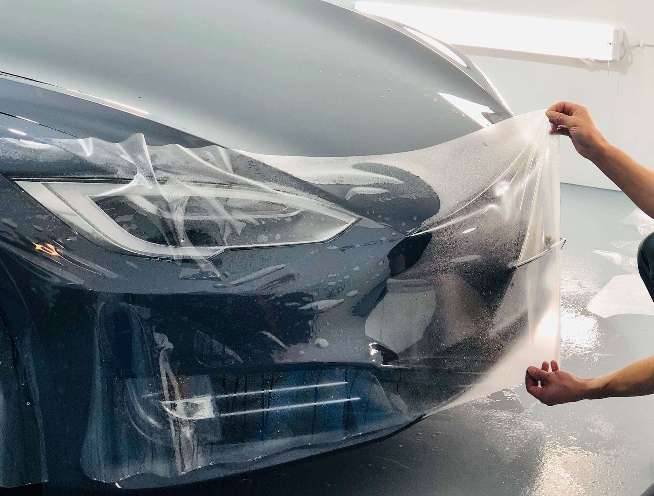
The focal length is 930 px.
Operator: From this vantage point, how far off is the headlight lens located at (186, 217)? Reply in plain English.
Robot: The headlight lens located at (186, 217) has a depth from the camera of 166 centimeters.
